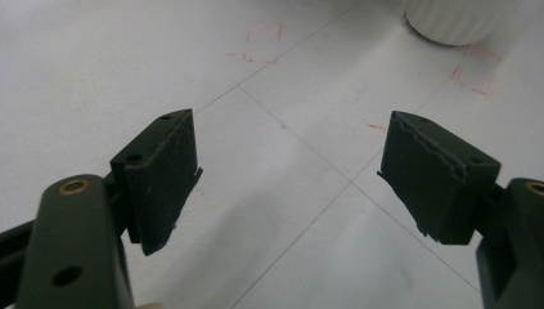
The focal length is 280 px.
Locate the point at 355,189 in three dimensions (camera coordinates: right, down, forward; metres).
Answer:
(0.045, 0.019, 0.149)

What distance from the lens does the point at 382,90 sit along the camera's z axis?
0.184 m

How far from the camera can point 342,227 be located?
139 millimetres

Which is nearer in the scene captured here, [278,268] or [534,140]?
[278,268]

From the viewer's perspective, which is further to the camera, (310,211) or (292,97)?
(292,97)

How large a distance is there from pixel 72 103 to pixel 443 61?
0.249 m

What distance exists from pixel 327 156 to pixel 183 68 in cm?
11.1

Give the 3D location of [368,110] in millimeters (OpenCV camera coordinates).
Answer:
(61, -28, 176)

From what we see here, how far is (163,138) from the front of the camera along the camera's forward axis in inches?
3.30

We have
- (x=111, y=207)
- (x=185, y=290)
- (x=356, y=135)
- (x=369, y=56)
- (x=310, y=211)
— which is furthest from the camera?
(x=369, y=56)

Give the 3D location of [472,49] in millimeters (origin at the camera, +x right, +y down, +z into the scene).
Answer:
(149, -78, 205)

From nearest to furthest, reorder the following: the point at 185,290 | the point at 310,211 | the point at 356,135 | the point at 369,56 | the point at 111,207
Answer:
the point at 111,207, the point at 185,290, the point at 310,211, the point at 356,135, the point at 369,56

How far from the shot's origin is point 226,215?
140 mm

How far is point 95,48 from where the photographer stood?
0.631 feet

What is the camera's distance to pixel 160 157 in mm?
79

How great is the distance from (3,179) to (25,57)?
92 mm

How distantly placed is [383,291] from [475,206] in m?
0.070

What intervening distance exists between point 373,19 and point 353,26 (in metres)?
0.020

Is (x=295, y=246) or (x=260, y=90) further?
(x=260, y=90)

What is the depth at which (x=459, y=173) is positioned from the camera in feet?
0.236

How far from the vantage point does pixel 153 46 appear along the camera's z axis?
19.5 cm

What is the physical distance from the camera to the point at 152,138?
3.32 inches

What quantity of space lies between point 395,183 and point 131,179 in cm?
8.6
